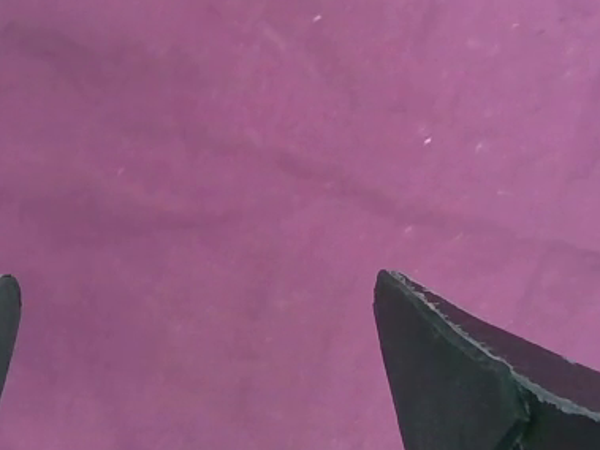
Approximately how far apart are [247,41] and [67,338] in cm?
15.3

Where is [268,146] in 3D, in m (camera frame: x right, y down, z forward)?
(-0.015, -0.036, 0.284)

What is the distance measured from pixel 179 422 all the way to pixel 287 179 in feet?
0.41

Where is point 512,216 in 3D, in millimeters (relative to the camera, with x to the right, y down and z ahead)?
(113, -5, 345)

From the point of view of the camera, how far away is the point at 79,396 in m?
0.27

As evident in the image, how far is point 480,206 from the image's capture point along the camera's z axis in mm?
336

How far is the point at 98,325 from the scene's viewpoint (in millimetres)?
268

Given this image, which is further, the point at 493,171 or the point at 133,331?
the point at 493,171

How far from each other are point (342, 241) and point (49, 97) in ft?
0.50

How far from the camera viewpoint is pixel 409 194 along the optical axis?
318mm

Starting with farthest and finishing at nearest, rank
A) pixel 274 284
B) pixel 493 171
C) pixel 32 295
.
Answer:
pixel 493 171 > pixel 274 284 > pixel 32 295

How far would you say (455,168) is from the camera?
326mm

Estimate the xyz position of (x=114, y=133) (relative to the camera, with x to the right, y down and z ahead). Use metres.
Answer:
(-0.079, -0.039, 0.256)

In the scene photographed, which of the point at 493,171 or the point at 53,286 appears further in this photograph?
the point at 493,171

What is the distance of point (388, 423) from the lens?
337mm

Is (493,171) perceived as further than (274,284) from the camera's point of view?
Yes

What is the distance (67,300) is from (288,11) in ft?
0.53

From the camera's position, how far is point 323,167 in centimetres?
29.7

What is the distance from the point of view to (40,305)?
25.6cm

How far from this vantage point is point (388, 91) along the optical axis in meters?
0.30

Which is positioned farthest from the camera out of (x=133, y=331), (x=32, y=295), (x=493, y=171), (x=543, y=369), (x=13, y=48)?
(x=493, y=171)

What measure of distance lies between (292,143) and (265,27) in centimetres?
5.4

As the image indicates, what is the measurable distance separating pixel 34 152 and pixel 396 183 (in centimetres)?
17.2
